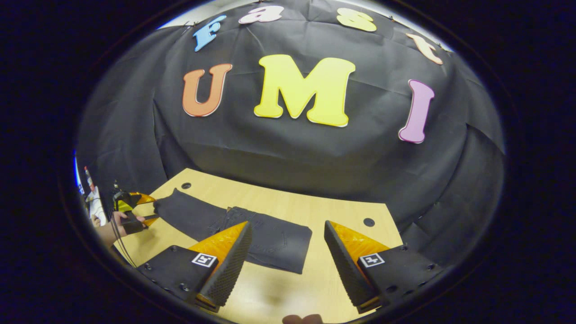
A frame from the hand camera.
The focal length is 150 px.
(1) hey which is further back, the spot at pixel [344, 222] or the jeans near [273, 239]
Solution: The spot at pixel [344, 222].
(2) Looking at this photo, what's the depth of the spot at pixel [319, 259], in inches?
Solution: 13.5 in.
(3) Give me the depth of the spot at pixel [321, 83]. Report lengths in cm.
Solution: 42.3 cm.
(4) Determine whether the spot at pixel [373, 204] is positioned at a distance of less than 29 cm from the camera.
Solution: No.
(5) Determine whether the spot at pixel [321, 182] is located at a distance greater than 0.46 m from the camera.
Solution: Yes.
